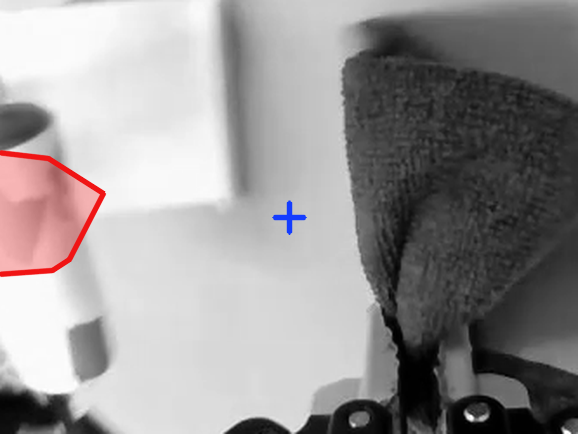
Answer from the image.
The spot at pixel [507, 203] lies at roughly 0.122 m from the camera.
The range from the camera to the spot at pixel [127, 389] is 0.550 m.
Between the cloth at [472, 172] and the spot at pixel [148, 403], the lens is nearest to the cloth at [472, 172].
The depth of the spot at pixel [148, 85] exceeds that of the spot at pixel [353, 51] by 0.048 m.
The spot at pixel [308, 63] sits 0.273 m from the camera.
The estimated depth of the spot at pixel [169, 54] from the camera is 0.296 m.
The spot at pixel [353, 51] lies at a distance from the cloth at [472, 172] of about 0.144 m.
